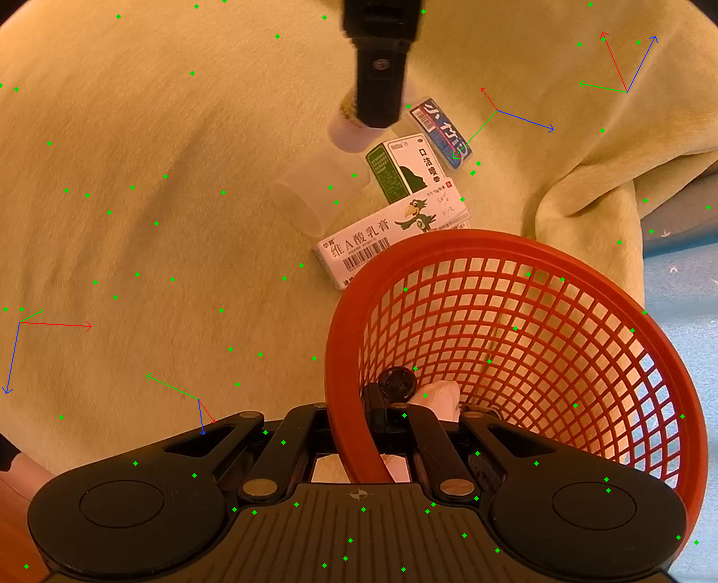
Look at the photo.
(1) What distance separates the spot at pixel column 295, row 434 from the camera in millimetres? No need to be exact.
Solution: 79
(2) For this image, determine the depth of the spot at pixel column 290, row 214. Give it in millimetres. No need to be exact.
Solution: 267
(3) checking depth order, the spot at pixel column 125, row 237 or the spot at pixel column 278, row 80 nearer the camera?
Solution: spot at pixel column 125, row 237
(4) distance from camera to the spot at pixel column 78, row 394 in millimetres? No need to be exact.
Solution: 202
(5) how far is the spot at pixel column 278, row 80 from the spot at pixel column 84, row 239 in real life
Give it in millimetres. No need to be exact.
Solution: 236
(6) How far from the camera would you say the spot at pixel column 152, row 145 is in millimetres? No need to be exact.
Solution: 219
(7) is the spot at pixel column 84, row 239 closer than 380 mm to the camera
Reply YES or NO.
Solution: YES
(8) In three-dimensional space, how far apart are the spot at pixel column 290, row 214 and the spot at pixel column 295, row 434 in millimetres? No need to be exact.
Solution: 221
